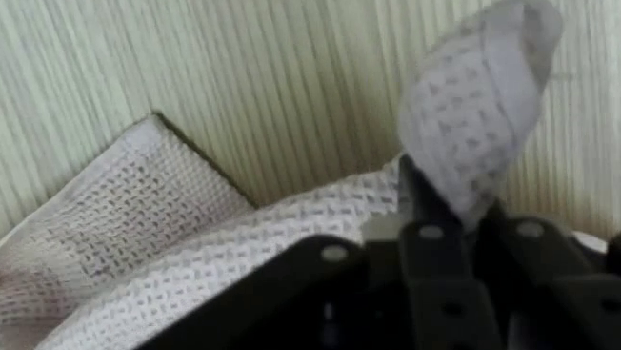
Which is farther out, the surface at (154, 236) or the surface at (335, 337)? surface at (154, 236)
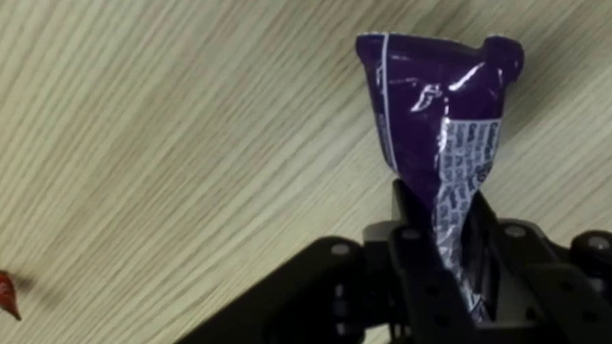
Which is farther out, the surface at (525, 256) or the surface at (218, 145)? surface at (218, 145)
